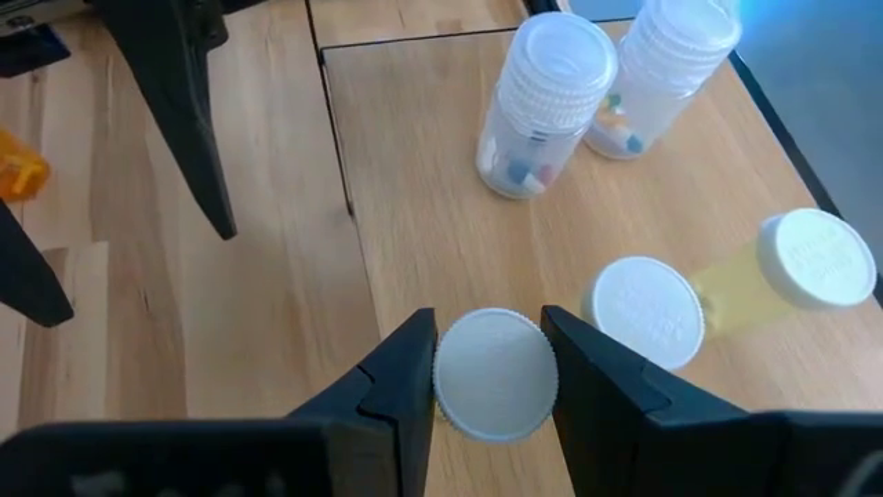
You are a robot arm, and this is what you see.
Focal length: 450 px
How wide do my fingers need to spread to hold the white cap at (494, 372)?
24 millimeters.
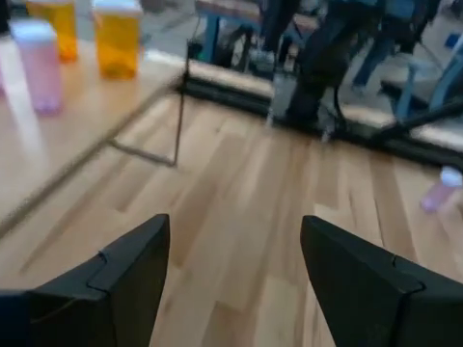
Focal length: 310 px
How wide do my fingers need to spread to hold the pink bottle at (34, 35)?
26 millimeters.
